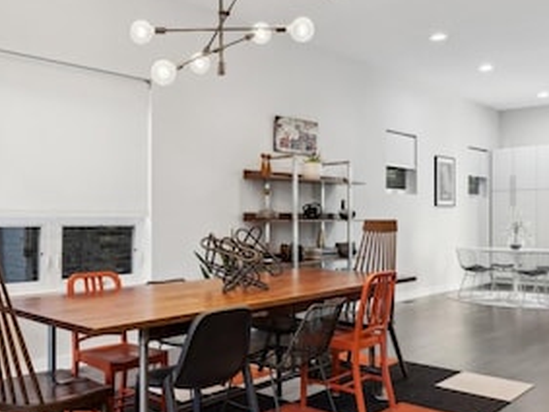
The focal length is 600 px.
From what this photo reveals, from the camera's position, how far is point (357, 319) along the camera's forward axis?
348cm

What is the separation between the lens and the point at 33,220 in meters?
4.30

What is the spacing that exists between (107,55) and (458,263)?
6.92 meters

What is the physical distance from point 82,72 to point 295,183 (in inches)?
96.7

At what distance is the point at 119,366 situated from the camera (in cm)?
290

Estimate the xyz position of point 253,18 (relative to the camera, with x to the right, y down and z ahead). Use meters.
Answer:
(-0.23, -1.80, 5.92)

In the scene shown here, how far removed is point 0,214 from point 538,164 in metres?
8.90

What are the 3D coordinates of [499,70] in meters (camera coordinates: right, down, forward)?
(2.92, -1.76, 8.41)

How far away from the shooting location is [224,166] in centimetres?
576

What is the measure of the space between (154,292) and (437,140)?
23.2 feet

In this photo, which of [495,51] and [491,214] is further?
[491,214]

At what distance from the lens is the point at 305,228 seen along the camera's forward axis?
6.82 meters

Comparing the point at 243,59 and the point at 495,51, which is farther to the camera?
the point at 495,51

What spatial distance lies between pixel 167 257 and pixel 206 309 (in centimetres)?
265

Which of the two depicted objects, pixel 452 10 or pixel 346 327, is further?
pixel 452 10

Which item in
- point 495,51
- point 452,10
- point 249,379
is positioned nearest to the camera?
point 249,379

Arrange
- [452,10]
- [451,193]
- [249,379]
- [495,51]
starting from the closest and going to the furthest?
[249,379] → [452,10] → [495,51] → [451,193]

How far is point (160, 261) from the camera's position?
5090 millimetres

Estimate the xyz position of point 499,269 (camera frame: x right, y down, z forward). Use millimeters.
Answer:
(2952, 855, 8374)

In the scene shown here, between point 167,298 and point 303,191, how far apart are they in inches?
157

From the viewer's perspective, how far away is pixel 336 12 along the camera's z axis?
5.91 m

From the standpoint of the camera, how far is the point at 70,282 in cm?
325

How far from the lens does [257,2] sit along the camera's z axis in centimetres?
552
